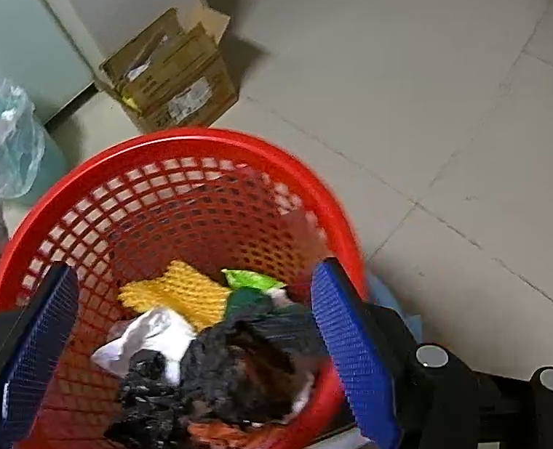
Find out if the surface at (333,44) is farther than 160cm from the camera No
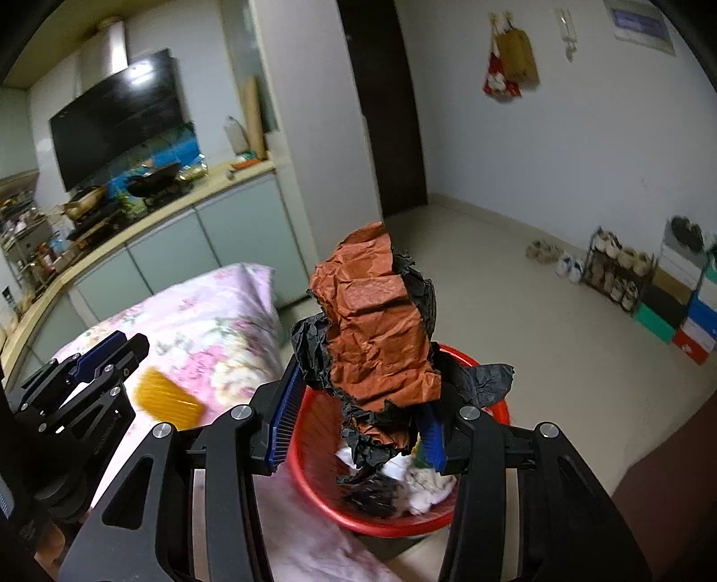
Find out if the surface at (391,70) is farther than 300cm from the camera No
